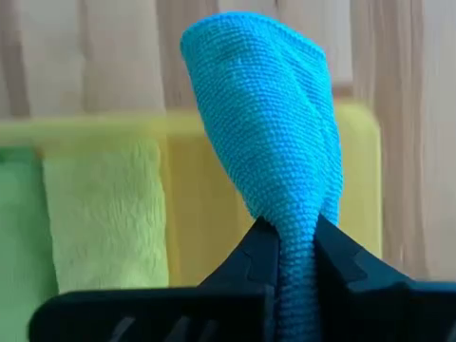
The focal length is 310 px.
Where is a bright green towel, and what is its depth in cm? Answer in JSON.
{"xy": [102, 180], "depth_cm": 19.4}
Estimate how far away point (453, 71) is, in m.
0.215
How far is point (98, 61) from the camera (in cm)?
20.0
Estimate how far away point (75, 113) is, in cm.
20.2
